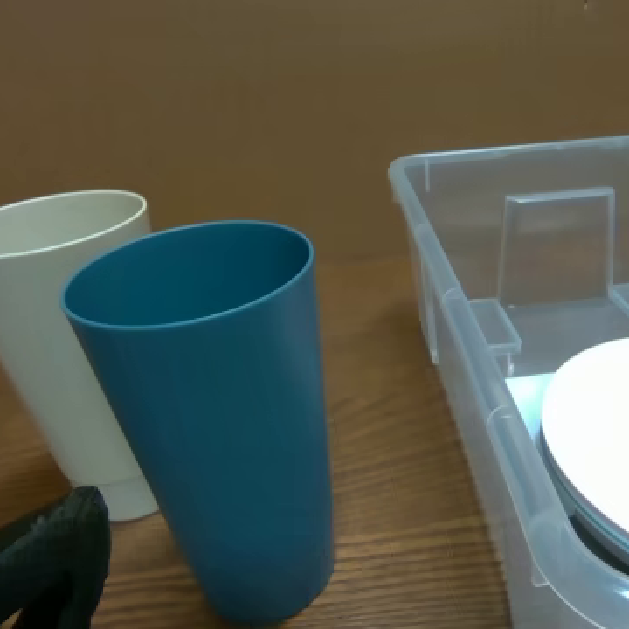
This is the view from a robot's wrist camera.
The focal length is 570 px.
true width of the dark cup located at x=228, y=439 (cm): 7.4
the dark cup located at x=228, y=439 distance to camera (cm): 19.6
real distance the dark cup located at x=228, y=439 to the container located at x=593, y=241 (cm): 37.7
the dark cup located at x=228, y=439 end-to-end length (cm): 17.5
